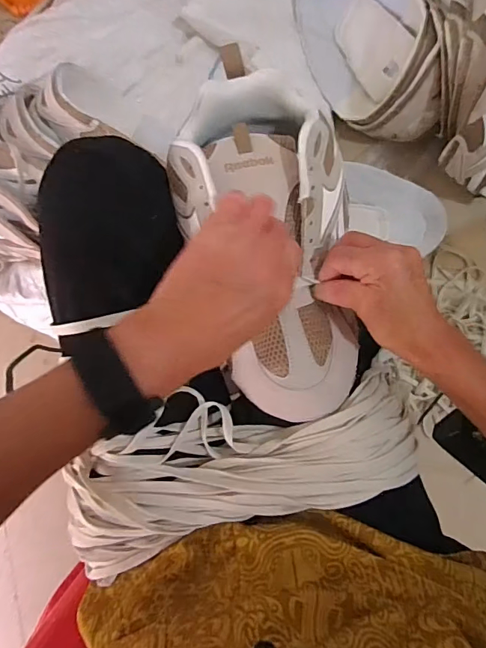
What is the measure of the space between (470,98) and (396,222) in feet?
0.635

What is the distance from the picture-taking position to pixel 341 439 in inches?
13.03

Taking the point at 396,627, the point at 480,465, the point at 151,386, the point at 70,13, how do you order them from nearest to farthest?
the point at 151,386
the point at 396,627
the point at 480,465
the point at 70,13

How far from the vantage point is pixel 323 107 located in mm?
677

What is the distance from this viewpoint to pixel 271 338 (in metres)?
0.328

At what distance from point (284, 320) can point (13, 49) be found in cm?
61.5

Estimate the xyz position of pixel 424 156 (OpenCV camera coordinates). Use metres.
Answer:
(0.283, -0.258, 0.653)

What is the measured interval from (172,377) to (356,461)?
0.553 ft

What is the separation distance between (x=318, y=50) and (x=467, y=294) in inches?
17.86

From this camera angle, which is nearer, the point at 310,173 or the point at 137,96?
the point at 310,173

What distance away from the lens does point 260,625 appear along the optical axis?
10.58 inches

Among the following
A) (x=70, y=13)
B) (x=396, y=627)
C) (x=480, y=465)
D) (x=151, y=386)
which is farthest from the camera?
(x=70, y=13)

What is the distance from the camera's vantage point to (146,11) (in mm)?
671

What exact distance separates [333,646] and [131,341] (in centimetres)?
21.2

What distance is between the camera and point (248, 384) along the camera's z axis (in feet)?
1.126

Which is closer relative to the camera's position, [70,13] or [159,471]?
[159,471]

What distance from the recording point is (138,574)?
1.183ft

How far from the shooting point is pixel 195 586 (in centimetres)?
33.0

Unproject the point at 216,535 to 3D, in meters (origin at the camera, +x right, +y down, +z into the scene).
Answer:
(-0.020, 0.169, 0.352)

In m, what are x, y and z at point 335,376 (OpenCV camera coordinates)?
(0.073, 0.041, 0.334)

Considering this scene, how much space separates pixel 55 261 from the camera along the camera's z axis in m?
0.331

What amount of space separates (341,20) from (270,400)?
619 mm

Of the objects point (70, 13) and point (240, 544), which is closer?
point (240, 544)
